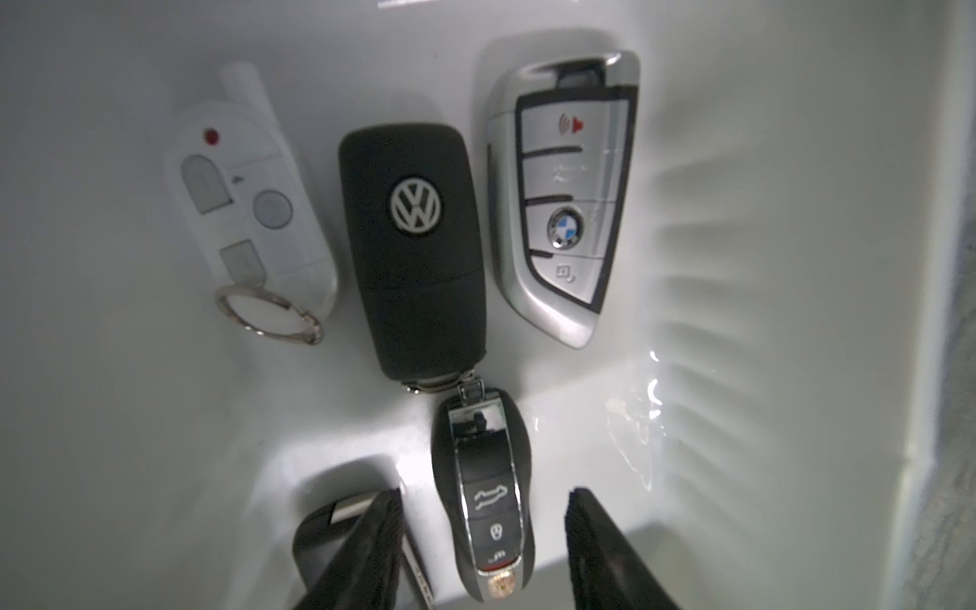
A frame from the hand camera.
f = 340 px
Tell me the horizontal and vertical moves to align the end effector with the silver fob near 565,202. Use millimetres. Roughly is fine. 23mm right, 70mm up.
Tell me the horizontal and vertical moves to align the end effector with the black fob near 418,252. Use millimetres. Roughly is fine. 16mm left, 61mm up.
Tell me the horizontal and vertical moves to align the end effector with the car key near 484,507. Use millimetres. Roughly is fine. 0mm right, 7mm down.
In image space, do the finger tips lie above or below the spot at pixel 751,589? Above.
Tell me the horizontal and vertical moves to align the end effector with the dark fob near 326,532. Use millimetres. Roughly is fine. 50mm left, 20mm down.
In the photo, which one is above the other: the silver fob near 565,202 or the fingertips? The silver fob near 565,202.
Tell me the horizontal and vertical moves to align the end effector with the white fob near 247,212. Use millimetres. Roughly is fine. 64mm left, 68mm up.
